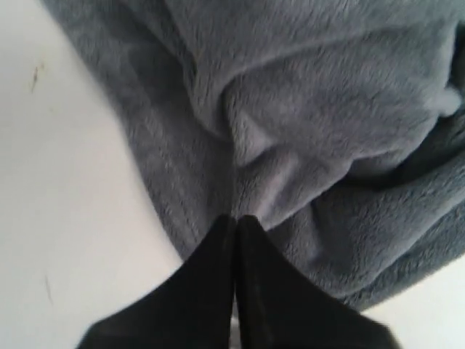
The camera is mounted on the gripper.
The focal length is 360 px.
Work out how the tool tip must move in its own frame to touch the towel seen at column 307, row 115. 3.1 centimeters to the right, then 3.8 centimeters up, then 4.9 centimeters forward
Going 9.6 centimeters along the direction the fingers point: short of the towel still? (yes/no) No
